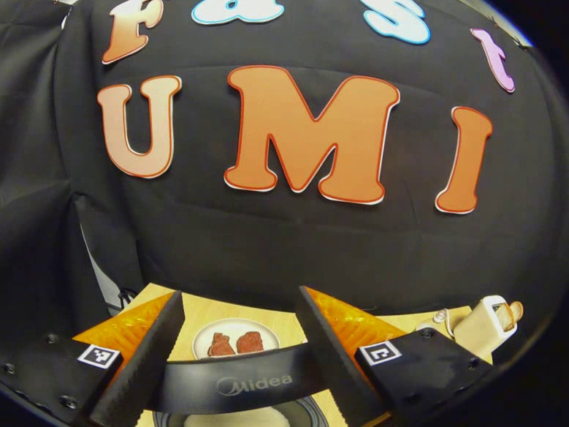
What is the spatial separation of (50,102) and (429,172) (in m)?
1.200

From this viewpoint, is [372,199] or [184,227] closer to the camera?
[372,199]

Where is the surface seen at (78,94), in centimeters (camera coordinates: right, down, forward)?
(-66.6, -45.6, 45.2)

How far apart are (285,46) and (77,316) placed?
1.348 m

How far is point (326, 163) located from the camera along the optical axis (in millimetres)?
492

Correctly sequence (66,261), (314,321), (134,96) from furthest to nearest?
(66,261), (134,96), (314,321)

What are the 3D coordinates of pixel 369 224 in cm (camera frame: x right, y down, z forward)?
(20.7, 3.1, 54.1)

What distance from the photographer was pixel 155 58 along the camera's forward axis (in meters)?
0.404

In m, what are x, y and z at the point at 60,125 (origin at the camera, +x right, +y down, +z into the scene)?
(-0.757, -0.344, 0.468)

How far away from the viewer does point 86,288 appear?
705 mm

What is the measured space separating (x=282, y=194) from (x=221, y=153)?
0.584ft

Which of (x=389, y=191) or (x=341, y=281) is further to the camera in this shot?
(x=341, y=281)

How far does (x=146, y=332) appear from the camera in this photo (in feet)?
0.284

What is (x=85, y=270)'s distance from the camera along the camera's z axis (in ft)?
2.309

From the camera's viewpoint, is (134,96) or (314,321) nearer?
(314,321)

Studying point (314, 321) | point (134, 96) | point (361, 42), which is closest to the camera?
point (314, 321)

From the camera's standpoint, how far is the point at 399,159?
474mm

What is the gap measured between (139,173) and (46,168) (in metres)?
0.391

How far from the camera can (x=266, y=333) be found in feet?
1.684

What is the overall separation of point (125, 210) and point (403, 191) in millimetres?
856

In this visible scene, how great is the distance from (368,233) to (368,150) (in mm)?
221

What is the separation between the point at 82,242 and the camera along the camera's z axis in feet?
2.232

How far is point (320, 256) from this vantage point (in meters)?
0.589
